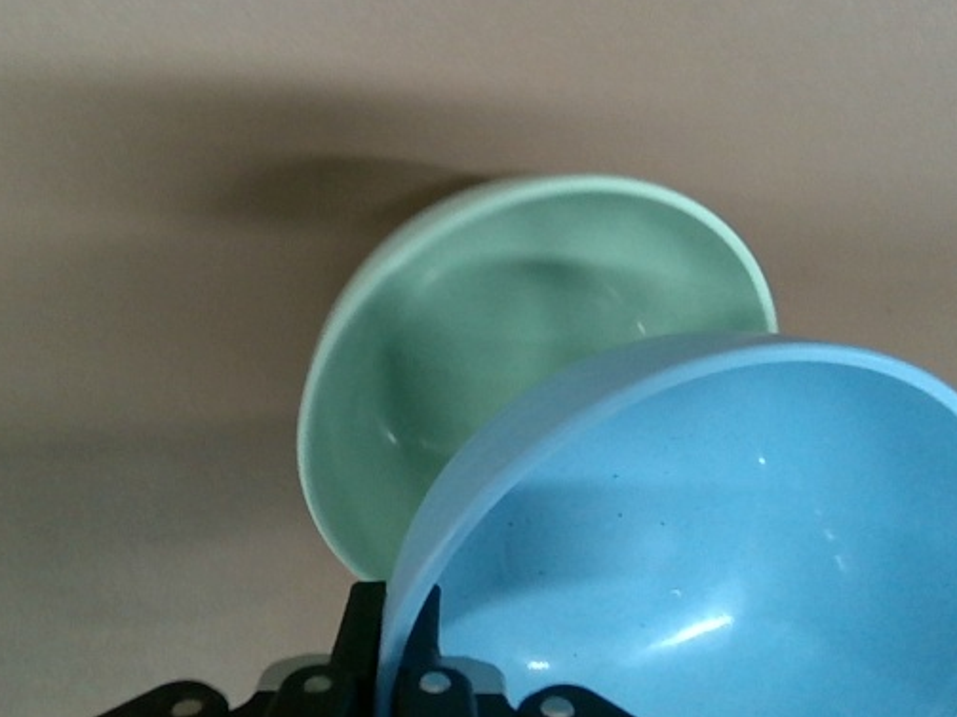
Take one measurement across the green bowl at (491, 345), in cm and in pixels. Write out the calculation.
Real size ≈ 13.1 cm
Opposite edges: (300, 461), (702, 207)
Size in the image = √((702 − 300)² + (461 − 207)²) = 476 px
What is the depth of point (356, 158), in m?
0.20
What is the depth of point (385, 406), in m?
0.23
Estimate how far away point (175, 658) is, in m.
0.27
